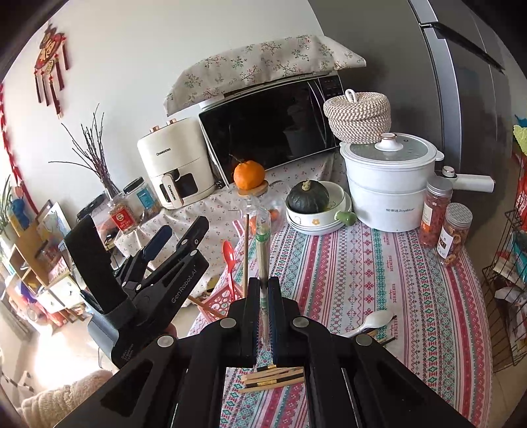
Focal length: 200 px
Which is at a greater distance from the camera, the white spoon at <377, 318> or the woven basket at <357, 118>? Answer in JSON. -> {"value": "woven basket"}
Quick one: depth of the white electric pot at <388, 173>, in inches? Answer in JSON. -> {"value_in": 12.1}
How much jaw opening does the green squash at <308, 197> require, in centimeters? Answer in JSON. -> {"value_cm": 9.9}
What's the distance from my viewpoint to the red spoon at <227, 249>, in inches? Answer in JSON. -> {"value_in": 12.5}
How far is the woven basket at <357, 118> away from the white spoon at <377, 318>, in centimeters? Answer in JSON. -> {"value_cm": 37.9}
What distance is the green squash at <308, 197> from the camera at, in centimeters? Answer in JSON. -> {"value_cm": 45.2}
